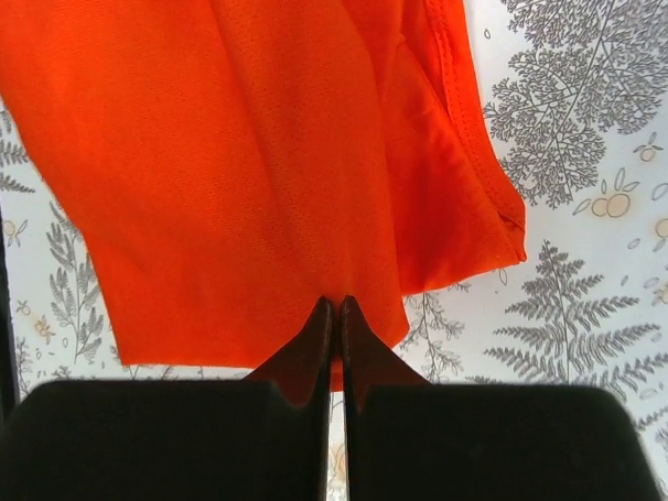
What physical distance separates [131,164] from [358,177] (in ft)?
0.305

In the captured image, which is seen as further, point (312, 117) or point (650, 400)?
point (650, 400)

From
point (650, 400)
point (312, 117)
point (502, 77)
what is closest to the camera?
point (312, 117)

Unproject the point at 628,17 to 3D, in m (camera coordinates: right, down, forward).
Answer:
(0.122, -0.097, 0.176)

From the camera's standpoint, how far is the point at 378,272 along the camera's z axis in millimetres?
169

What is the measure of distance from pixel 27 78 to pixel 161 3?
6.3 centimetres

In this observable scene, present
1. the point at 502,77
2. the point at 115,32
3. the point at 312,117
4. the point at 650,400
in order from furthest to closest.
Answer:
the point at 650,400 > the point at 502,77 > the point at 115,32 > the point at 312,117

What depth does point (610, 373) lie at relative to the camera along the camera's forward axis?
217 mm

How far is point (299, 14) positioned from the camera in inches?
5.28

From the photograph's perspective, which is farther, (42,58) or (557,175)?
(557,175)

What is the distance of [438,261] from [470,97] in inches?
2.93

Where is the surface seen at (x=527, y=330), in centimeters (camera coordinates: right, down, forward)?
(9.9, 4.1, 21.8)

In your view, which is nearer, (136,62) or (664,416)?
(136,62)

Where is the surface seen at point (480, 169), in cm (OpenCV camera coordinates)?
(6.6, -3.7, 19.5)

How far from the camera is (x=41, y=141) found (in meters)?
0.180

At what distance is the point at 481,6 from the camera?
0.184 meters

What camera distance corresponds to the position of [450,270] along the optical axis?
0.662 feet

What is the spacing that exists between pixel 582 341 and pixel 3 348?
0.344 m

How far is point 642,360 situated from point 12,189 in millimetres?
350

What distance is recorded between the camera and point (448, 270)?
0.202m

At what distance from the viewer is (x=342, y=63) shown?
0.144m

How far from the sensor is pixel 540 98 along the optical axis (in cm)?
18.9

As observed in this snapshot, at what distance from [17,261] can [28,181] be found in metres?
0.051
